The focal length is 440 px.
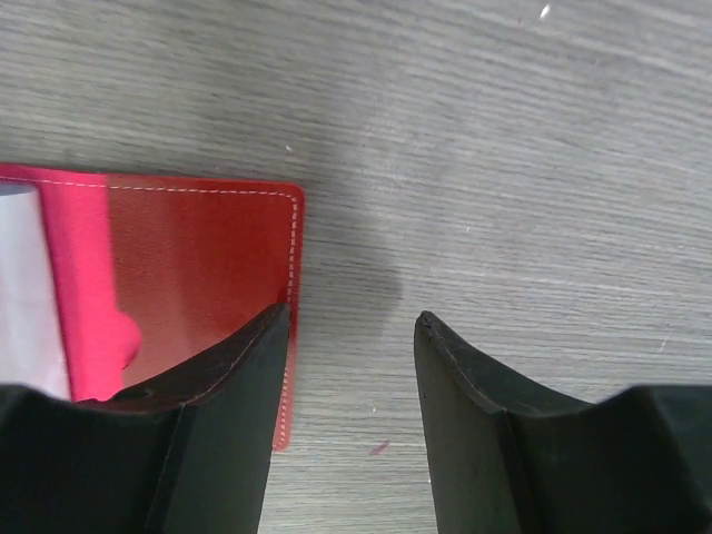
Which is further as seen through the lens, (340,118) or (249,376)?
(340,118)

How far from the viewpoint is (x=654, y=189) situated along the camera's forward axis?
0.169 meters

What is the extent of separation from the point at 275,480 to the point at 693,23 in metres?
0.234

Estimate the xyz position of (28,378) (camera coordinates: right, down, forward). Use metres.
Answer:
(-0.102, 0.035, 0.133)

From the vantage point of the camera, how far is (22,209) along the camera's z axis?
0.388ft

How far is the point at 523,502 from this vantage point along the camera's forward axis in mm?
60

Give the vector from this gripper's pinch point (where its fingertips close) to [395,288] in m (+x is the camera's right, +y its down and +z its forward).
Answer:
(0.017, -0.010, 0.014)

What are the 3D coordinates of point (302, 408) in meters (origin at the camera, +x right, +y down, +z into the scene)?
(-0.022, 0.057, 0.175)

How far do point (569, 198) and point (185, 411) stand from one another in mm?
152

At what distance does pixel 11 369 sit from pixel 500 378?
0.139 metres

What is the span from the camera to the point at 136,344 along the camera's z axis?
14.9 centimetres

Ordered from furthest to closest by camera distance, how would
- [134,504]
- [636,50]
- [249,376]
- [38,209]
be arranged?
[636,50] > [38,209] > [249,376] > [134,504]

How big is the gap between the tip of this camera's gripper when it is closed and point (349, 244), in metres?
0.026

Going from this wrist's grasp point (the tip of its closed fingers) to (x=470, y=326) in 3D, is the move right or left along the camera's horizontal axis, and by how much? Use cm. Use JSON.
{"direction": "right", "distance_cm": 4.8}

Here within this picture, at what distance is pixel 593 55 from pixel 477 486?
0.465 feet

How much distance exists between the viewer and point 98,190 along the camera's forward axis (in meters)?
0.128

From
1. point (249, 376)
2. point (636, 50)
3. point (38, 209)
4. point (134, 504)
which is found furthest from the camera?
point (636, 50)

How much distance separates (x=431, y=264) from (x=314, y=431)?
0.279 ft

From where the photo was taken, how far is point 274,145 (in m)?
0.135

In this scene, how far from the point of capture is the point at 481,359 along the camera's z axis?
0.098 meters

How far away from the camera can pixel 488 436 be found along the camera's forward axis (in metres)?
0.066

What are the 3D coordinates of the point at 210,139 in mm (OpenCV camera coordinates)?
(-44, -38, 130)

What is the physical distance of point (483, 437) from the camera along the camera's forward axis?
0.228ft

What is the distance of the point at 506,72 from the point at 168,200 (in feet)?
0.377

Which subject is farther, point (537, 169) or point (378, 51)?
point (537, 169)

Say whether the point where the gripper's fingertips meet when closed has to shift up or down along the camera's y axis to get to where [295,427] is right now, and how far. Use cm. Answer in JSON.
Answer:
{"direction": "down", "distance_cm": 4.8}
